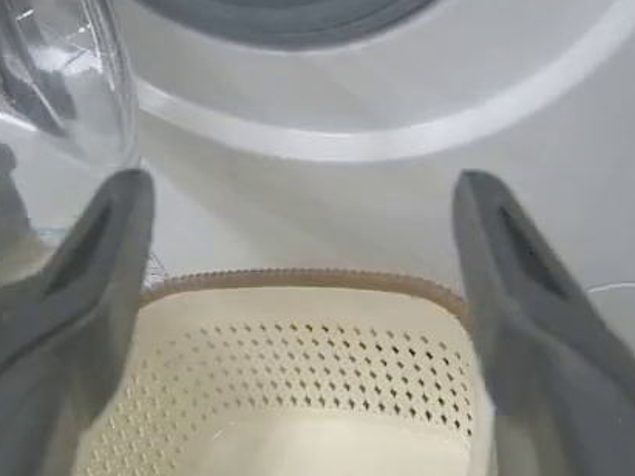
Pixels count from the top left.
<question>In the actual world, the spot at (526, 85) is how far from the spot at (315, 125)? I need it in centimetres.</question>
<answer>I get 15.0 cm.</answer>
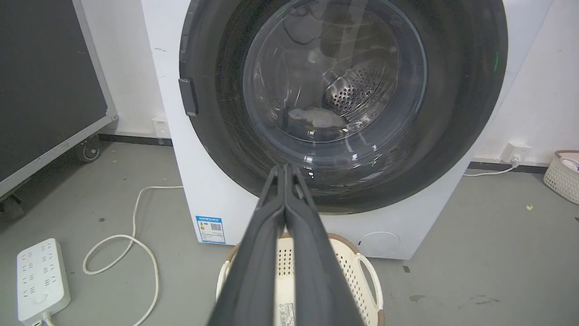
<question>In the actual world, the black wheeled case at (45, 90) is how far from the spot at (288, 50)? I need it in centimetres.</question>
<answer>I get 90.9 cm.</answer>
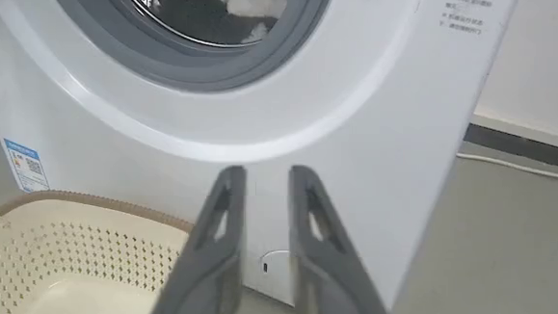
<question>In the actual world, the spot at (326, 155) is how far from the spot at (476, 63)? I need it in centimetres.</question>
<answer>I get 16.3 cm.</answer>
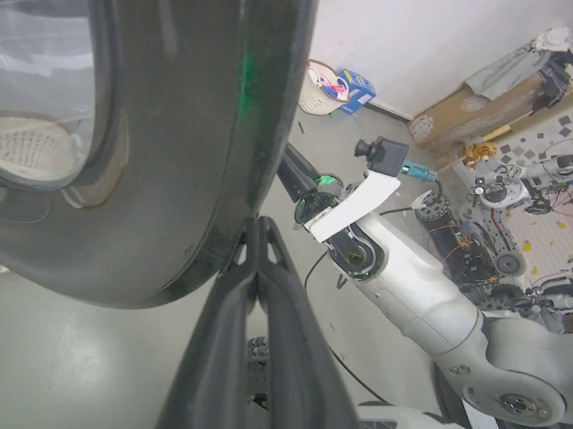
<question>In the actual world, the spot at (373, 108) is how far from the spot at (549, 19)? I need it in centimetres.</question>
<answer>I get 102.3 cm.</answer>
